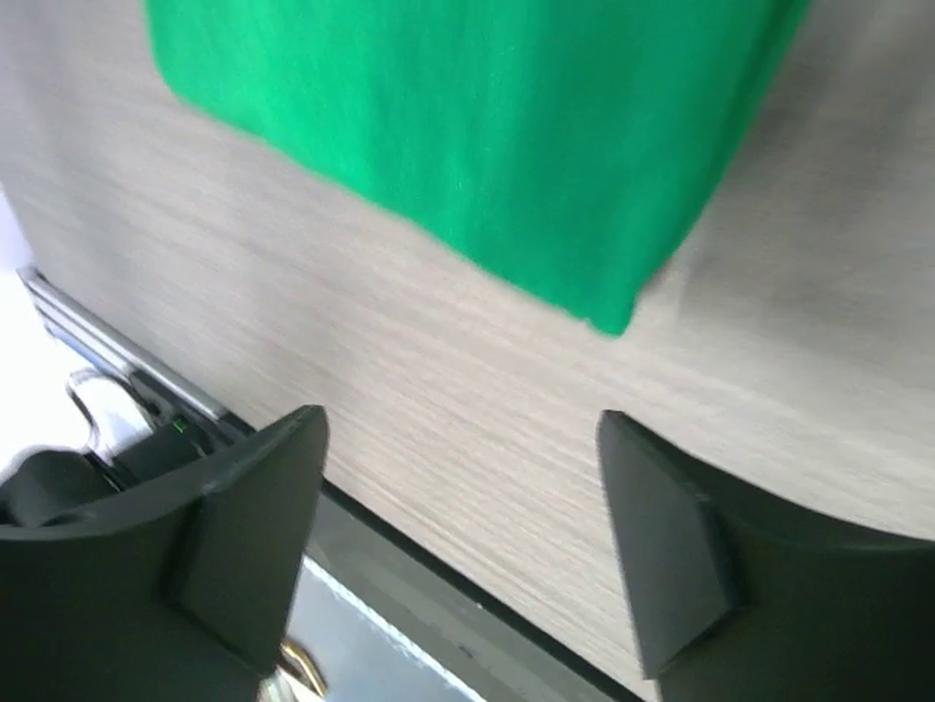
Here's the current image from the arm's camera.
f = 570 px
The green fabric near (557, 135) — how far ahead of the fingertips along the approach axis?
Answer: about 5.3 centimeters
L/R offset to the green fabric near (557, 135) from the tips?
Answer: 2.5 centimeters right
